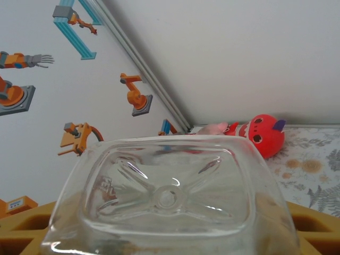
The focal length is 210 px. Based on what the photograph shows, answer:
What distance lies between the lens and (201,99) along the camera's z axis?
2.789ft

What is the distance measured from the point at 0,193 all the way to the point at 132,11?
700mm

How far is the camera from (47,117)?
646 millimetres

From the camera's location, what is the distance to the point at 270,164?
0.558m

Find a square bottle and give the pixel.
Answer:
(167,196)

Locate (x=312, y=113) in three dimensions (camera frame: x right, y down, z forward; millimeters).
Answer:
(403, -39, 590)

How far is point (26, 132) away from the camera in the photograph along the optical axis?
2.009 ft

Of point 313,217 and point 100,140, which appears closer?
point 313,217

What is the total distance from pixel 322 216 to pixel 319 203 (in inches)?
17.74

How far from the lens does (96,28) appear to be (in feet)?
2.400

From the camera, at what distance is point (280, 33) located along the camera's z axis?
19.22 inches

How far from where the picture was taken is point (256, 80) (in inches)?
24.49

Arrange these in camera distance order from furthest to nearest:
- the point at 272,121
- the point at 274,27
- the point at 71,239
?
the point at 272,121, the point at 274,27, the point at 71,239

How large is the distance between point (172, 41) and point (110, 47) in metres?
0.231

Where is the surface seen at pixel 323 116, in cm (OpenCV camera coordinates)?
(42.5, -3.0, 57.4)

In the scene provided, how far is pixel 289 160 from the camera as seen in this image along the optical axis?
532 millimetres

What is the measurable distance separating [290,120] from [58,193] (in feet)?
2.532

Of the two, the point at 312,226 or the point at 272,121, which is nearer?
the point at 312,226
